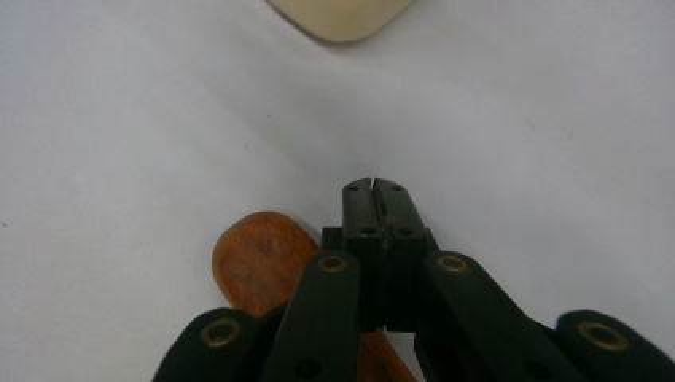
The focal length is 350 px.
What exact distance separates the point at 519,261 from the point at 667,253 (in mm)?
64

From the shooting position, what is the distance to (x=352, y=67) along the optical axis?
0.14 meters

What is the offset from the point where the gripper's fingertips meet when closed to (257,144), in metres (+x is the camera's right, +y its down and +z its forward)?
(-0.038, -0.023, 0.013)

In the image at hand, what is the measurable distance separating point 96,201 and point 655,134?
0.23 metres

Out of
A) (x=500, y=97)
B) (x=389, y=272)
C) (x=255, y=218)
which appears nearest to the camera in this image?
(x=389, y=272)

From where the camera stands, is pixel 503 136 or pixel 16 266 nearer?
pixel 16 266

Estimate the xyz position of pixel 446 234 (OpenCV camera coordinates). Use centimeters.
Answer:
(4.0, 1.6, 12.5)

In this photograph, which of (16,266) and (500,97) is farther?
(500,97)

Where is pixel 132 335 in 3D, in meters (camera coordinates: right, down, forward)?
(-0.061, 0.043, 0.102)

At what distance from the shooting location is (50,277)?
4.09 inches

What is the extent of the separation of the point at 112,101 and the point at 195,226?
0.184 ft

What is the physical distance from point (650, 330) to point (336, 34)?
6.24 inches

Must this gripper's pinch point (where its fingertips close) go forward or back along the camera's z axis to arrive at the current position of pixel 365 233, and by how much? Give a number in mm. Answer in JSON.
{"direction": "back", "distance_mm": 37}

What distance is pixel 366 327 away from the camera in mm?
73

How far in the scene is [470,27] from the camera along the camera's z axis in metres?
0.16

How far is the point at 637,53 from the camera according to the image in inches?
6.54

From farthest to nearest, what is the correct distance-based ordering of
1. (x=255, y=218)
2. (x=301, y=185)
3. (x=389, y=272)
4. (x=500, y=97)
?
(x=500, y=97), (x=301, y=185), (x=255, y=218), (x=389, y=272)

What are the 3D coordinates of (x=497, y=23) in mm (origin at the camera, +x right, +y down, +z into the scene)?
(74, -78, 159)

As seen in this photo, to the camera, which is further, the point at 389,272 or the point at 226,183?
the point at 226,183

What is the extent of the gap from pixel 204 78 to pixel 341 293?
4.15 inches

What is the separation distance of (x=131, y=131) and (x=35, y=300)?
0.06 meters

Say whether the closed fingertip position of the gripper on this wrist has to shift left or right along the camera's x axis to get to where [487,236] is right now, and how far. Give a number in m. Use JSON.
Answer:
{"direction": "right", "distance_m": 0.047}

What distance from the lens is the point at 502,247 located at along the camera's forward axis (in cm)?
12.6

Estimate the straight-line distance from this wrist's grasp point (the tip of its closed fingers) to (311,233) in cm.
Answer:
2.0

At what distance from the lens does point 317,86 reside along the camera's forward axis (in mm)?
136

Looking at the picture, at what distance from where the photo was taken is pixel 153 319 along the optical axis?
104mm

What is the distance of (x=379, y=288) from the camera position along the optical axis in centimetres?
7.3
